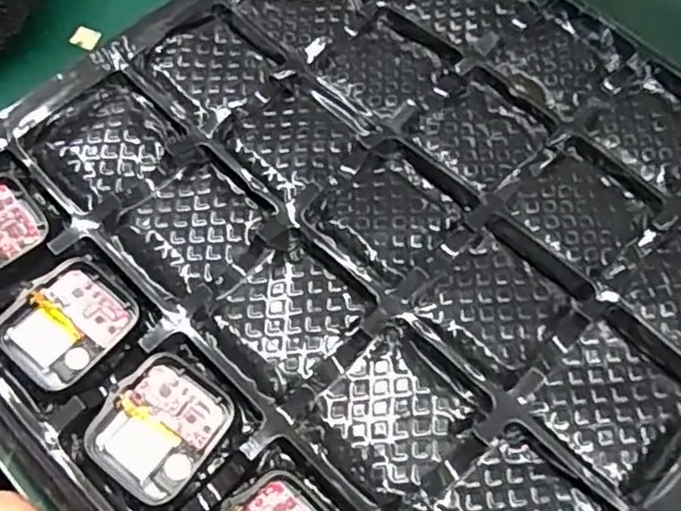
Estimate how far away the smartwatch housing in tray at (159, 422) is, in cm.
21.8
